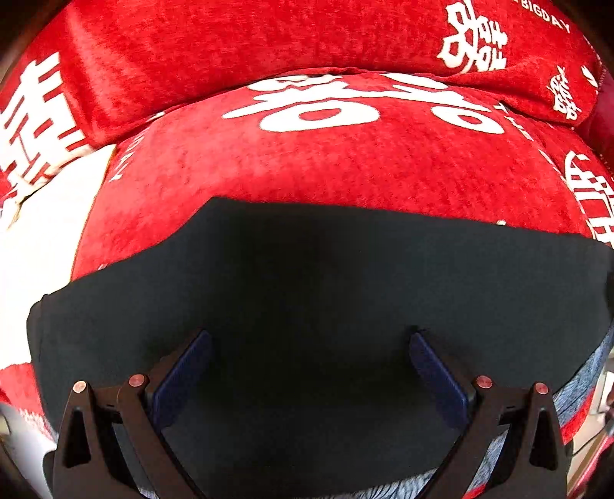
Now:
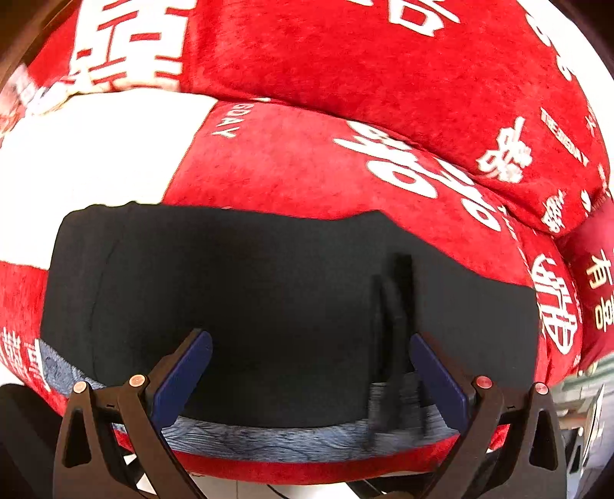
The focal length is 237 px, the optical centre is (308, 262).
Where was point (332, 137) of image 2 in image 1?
[221, 115]
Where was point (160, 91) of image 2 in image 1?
[80, 160]
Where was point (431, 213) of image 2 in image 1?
[367, 144]
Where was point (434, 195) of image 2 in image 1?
[375, 116]
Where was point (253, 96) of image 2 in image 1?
[147, 118]
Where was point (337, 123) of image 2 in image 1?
[233, 95]
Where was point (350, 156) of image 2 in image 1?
[236, 127]
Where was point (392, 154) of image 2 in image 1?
[304, 94]
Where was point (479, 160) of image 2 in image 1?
[440, 55]
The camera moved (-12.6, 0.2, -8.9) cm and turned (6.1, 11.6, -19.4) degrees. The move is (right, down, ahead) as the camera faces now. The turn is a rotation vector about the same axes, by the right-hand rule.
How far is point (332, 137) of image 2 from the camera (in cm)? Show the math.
Same point in image 1: (221, 115)
Lens distortion: too large to triangulate
Depth by eye: about 31.8 cm
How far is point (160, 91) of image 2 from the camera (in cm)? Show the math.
Same point in image 1: (80, 160)
Lens distortion: too large to triangulate
Depth by eye: about 28.2 cm
